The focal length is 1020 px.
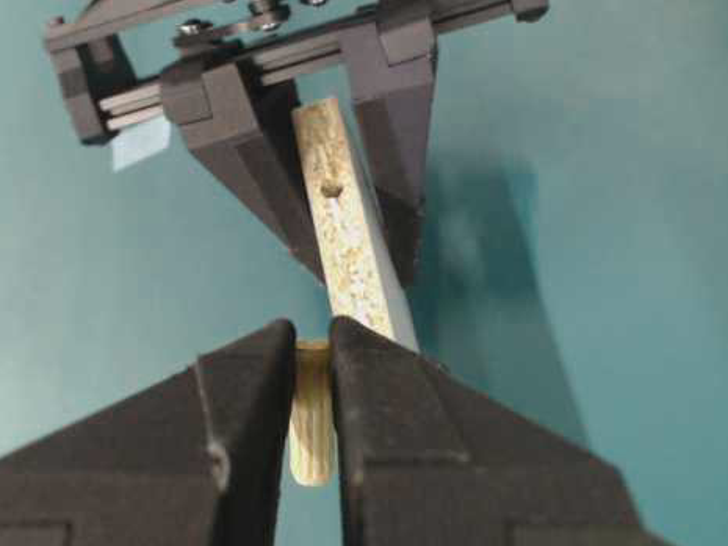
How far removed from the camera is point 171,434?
0.334ft

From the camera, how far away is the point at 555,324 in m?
0.323

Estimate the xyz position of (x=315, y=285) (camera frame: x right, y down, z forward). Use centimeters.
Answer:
(-1.7, 0.4, 35.0)

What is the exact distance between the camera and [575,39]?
0.377 meters

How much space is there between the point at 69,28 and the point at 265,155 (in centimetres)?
6.5

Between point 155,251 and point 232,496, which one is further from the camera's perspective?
point 155,251

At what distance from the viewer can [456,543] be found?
79 millimetres

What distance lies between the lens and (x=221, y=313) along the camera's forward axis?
35.4 cm

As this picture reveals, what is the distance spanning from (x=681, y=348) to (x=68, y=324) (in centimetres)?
21.1

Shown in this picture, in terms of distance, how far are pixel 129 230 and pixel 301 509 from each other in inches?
5.24

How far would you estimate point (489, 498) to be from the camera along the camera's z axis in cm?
8.5

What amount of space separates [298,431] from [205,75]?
0.156 meters

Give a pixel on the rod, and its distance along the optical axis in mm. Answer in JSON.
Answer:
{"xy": [312, 434], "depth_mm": 155}

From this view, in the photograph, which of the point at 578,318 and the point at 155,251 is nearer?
the point at 578,318

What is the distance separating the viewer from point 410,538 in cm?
8.0

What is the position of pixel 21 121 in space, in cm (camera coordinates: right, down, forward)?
(-14.4, -6.4, 42.6)

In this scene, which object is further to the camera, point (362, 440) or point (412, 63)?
point (412, 63)

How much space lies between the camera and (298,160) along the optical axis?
0.313 metres
